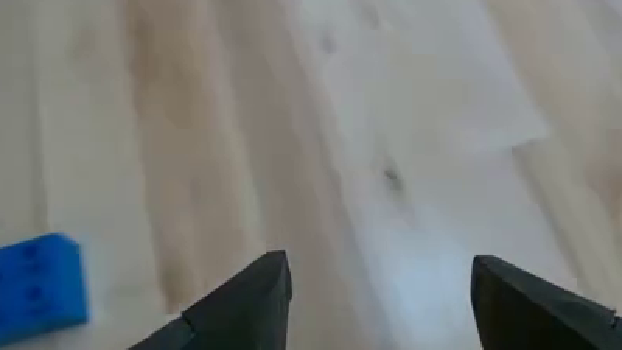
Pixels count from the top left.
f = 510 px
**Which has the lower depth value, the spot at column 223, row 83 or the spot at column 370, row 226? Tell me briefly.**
The spot at column 370, row 226 is nearer the lens.

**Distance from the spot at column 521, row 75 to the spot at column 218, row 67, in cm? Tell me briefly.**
The distance is about 14.1 cm.

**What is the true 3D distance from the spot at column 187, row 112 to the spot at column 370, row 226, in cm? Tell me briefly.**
Approximately 9.8 cm.

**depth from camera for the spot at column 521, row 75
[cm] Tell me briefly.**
Maybe 23.0 cm.

